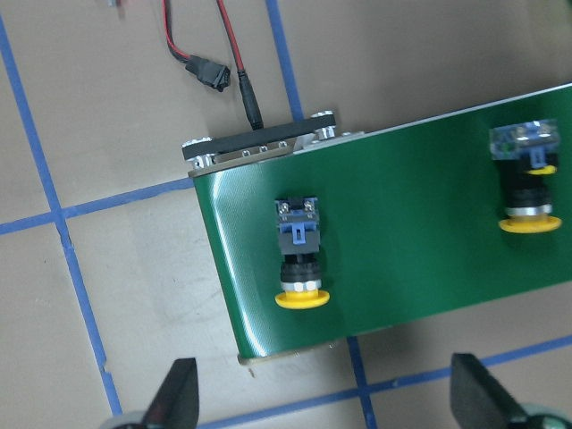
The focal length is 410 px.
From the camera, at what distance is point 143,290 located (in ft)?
1.288

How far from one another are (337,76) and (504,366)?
1.053 feet

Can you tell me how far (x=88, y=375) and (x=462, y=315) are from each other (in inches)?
14.39

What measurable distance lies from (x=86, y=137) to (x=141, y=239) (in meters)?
0.106

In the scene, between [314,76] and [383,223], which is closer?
[383,223]

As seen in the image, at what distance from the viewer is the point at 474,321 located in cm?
39.8

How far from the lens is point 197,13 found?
14.34 inches

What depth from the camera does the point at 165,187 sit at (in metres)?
0.382

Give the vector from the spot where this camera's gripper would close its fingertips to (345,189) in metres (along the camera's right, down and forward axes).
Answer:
(0.031, -0.077, 0.153)

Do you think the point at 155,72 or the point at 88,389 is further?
the point at 88,389

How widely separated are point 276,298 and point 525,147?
209 mm

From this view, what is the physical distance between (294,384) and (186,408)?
11.64 inches

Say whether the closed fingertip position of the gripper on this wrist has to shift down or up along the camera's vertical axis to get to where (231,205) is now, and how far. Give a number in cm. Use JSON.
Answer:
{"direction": "up", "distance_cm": 6.6}

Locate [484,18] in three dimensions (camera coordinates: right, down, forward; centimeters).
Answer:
(17.5, -17.6, 36.8)

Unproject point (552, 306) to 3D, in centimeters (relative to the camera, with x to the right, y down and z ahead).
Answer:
(25.4, 8.6, 39.6)

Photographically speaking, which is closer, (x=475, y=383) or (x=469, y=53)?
(x=475, y=383)

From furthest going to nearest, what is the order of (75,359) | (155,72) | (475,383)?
(75,359), (155,72), (475,383)

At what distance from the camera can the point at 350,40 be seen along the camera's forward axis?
0.369 metres

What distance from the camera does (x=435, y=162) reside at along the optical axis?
0.312 metres

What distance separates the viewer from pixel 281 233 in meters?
0.301

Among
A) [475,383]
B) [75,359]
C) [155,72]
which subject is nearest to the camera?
[475,383]

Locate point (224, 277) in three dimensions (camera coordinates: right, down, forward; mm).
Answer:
(-49, 47, 321)

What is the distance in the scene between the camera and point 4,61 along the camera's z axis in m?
0.368

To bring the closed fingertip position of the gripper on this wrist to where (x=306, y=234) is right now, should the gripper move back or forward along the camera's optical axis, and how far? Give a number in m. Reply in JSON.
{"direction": "forward", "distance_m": 0.139}

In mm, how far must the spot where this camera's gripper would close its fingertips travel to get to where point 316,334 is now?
166

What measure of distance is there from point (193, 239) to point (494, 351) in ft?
1.014

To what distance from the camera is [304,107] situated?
14.76 inches
